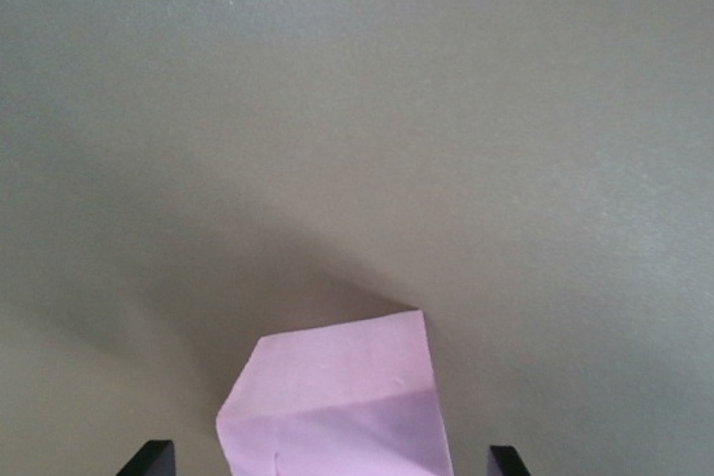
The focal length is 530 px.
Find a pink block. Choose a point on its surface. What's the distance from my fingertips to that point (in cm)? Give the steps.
Where the fingertips would meet: at (332, 471), depth ≈ 16.4 cm
Pink block: at (328, 423), depth ≈ 14.2 cm
Ahead = object depth - fingertip depth = 14.2 - 16.4 = -2.2 cm
Right of the fingertips ≈ 0.1 cm
Down from the fingertips ≈ -2.2 cm
Total distance = √(ahead² + right² + down²) = √((-2.2)² + 0.1² + (-2.2)²) = 3.1 cm
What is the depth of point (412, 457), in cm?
14.3
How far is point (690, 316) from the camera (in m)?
0.195
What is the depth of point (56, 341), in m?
0.206
